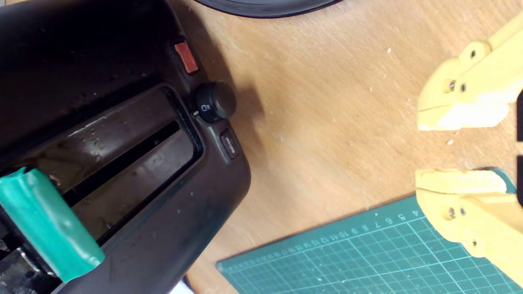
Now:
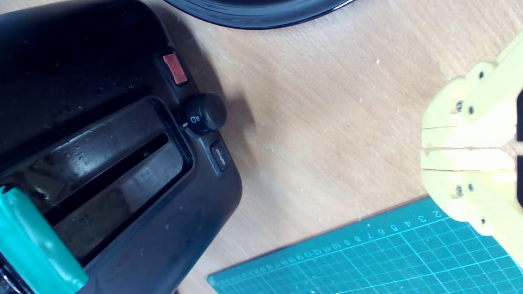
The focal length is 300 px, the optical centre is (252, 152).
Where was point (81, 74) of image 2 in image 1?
[96, 62]
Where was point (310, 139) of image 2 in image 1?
[319, 128]
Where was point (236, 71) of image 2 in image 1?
[246, 60]
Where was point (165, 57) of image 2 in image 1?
[176, 46]
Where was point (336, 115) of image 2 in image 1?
[346, 105]
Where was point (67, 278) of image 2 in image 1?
[84, 256]
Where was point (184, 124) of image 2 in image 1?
[195, 112]
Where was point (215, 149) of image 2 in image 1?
[224, 138]
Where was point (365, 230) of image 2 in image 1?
[372, 219]
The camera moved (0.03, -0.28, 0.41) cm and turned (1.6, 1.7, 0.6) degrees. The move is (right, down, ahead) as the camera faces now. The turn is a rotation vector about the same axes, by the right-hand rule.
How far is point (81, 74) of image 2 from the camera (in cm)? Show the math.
In image 1: (96, 62)
Lens distortion: small
Corrected for the turn = (96, 62) rotated by (-1.6, -1.7, -0.6) degrees = (85, 71)
Shift in x = 85 - 81 = 4 px, too small to triangulate
Depth ≈ 20.4 cm
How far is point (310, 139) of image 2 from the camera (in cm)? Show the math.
In image 1: (319, 128)
Lens distortion: small
Corrected for the turn = (319, 128) rotated by (-1.6, -1.7, -0.6) degrees = (309, 136)
Shift in y = 136 - 139 = -3 px, too small to triangulate
Depth ≈ 30.7 cm
